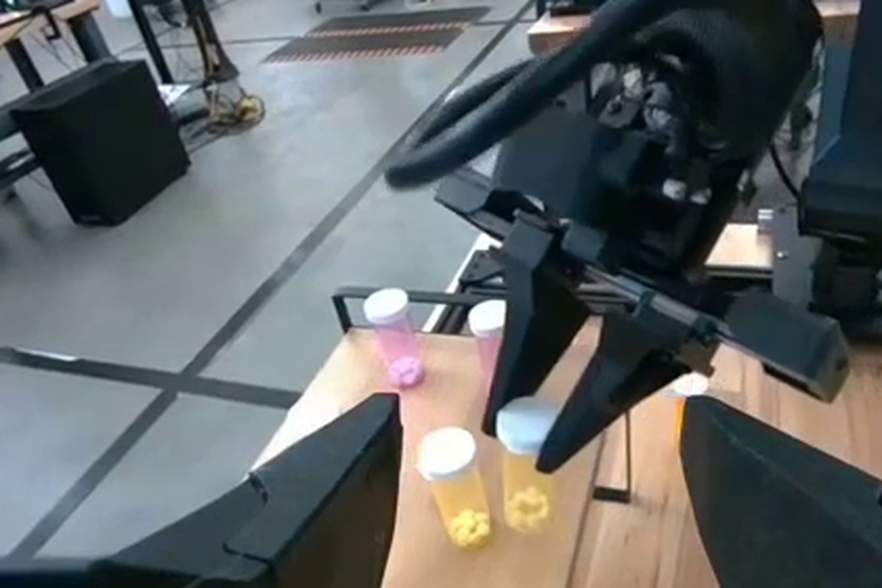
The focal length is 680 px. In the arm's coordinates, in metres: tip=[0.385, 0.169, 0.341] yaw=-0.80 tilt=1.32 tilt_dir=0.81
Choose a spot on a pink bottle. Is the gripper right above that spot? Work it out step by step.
Pink bottle: at (389, 303)
Going straight down, the gripper lands: below the image
Gap right in the image ≈ -0.097 m
Gap up in the image ≈ 0.256 m
Image right, in the arm's axes = (cos(yaw), sin(yaw)) = (cos(-0.80), sin(-0.80)) = (0.697, -0.717)
Image up, in the arm's axes = (-sin(yaw), cos(yaw)) = (0.717, 0.697)
Move = gap right × image right + gap up × image up = -0.097 × (0.697, -0.717) + 0.256 × (0.717, 0.697) = (0.116, 0.248) m
Goal = tip + move = (0.385, 0.169) + (0.116, 0.248) = (0.501, 0.417) m
Distance to move = √(0.116² + 0.248²) = 0.274 m
Lined up (within 0.02 m)? 0.274 ≥ 0.02, so no
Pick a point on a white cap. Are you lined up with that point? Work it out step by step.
White cap: at (523, 421)
Going straight down, the gripper lands: below the image
Gap right in the image ≈ -0.017 m
Gap up in the image ≈ 0.117 m
Image right, in the arm's axes = (cos(yaw), sin(yaw)) = (cos(-0.80), sin(-0.80)) = (0.697, -0.717)
Image up, in the arm's axes = (-sin(yaw), cos(yaw)) = (0.717, 0.697)
Move = gap right × image right + gap up × image up = -0.017 × (0.697, -0.717) + 0.117 × (0.717, 0.697) = (0.072, 0.094) m
Goal = tip + move = (0.385, 0.169) + (0.072, 0.094) = (0.457, 0.263) m
Distance to move = √(0.072² + 0.094²) = 0.118 m
Lined up (within 0.02 m)? 0.118 ≥ 0.02, so no
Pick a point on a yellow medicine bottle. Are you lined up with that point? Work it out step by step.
Yellow medicine bottle: at (450, 471)
Going straight down, the gripper lands: below the image
Gap right in the image ≈ -0.055 m
Gap up in the image ≈ 0.127 m
Image right, in the arm's axes = (cos(yaw), sin(yaw)) = (cos(-0.80), sin(-0.80)) = (0.697, -0.717)
Image up, in the arm's axes = (-sin(yaw), cos(yaw)) = (0.717, 0.697)
Move = gap right × image right + gap up × image up = -0.055 × (0.697, -0.717) + 0.127 × (0.717, 0.697) = (0.053, 0.128) m
Goal = tip + move = (0.385, 0.169) + (0.053, 0.128) = (0.438, 0.297) m
Distance to move = √(0.053² + 0.128²) = 0.139 m
Lined up (within 0.02 m)? 0.139 ≥ 0.02, so no
